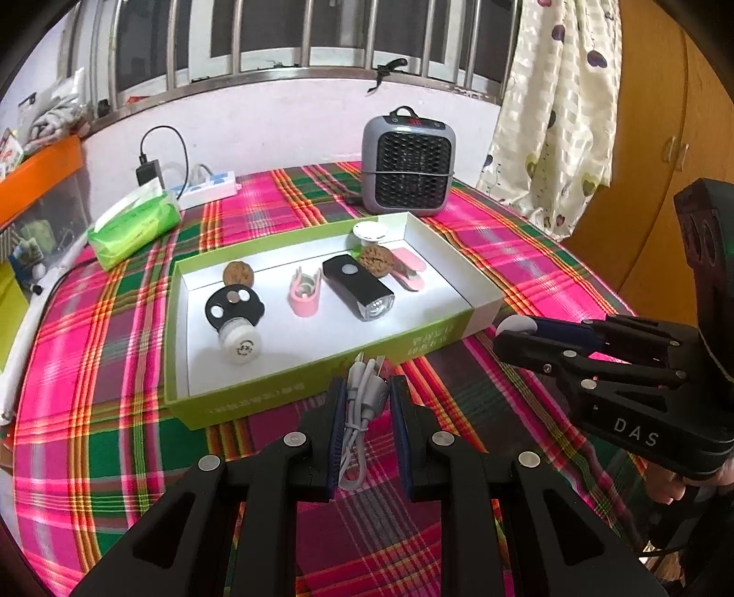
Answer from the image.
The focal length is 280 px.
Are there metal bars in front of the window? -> Yes, there are metal bars in front of the window.
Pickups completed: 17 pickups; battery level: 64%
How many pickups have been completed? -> 17 pickups have been completed.
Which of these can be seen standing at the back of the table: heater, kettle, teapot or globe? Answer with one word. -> Heater
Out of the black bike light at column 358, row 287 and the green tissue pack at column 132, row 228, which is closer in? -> black bike light
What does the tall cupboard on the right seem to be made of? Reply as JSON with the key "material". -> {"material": "wood"}
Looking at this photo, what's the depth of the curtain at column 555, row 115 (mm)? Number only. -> 479
